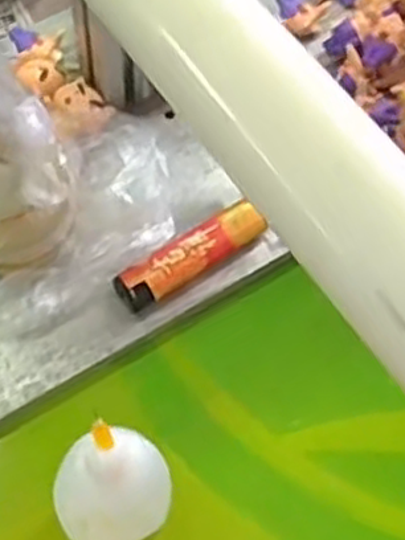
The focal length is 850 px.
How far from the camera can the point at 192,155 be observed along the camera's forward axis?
453 millimetres

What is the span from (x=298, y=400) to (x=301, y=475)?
0.037m

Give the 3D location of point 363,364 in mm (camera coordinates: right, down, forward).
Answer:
(75, 43, 420)

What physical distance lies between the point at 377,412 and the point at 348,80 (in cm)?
17.5

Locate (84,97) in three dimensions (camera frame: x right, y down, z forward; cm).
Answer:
(-6.2, -9.0, 43.7)

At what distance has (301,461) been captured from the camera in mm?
389

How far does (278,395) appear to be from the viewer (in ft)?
1.345

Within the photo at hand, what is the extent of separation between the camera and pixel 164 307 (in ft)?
1.340

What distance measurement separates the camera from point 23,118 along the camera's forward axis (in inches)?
17.32

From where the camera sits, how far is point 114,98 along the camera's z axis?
447 mm

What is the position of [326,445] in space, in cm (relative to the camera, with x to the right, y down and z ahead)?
(5.3, 7.5, 39.5)

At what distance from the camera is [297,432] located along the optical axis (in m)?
0.399

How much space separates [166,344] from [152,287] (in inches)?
1.05

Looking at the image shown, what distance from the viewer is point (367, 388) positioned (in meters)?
0.414

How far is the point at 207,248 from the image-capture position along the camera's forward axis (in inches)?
16.34
